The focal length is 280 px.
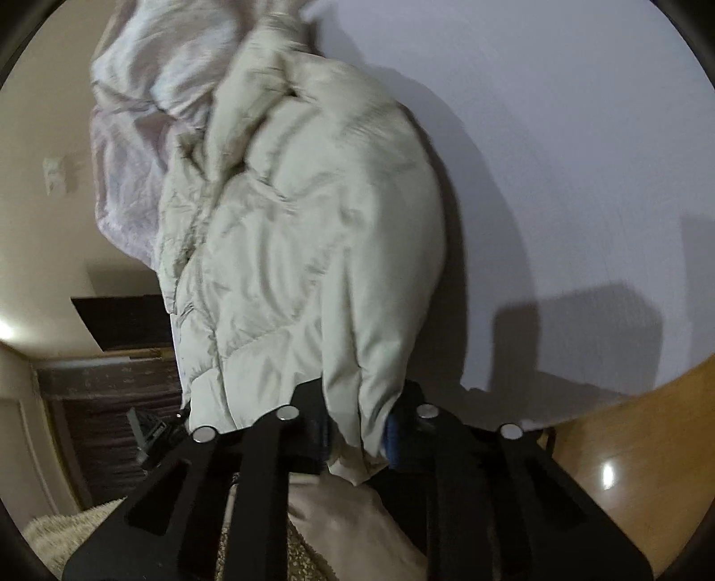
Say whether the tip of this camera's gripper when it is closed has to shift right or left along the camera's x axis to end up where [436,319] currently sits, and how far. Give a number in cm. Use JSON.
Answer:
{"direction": "right", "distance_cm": 3.9}

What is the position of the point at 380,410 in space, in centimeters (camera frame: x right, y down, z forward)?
(0.9, 4.1, 8.8)

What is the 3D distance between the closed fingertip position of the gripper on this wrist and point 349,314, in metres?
0.045

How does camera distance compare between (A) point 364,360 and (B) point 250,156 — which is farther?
(B) point 250,156

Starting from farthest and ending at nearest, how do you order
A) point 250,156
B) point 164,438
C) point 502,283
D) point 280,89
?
point 164,438
point 250,156
point 280,89
point 502,283

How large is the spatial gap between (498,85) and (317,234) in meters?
0.124

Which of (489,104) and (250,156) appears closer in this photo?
(489,104)

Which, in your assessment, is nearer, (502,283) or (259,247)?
(502,283)

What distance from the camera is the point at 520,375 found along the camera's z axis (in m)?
0.099

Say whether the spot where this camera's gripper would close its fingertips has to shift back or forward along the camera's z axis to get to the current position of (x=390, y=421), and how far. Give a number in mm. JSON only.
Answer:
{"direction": "back", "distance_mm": 46}

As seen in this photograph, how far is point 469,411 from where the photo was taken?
11.7 centimetres

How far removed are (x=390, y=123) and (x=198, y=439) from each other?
0.144 meters

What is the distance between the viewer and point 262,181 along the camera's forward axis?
0.195 m

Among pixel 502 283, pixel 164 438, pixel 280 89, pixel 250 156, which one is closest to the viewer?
pixel 502 283

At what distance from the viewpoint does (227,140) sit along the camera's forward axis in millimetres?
199

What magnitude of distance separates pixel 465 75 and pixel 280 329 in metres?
0.194

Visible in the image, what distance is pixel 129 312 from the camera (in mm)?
1197

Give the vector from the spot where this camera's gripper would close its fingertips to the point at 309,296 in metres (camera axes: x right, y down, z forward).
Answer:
(-0.026, -0.034, 0.022)

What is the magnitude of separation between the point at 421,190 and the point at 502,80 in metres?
0.082

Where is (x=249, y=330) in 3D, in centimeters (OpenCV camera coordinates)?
(-8.4, 3.1, 20.7)

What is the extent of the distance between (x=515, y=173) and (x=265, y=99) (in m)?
0.189

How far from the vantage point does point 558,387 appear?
3.37 inches

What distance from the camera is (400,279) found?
0.303ft

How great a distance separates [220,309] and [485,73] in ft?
0.948

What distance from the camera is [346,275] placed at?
0.312ft

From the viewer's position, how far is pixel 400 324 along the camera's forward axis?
0.090 meters

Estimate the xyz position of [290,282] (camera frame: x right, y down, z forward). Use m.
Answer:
(-0.039, -0.006, 0.161)
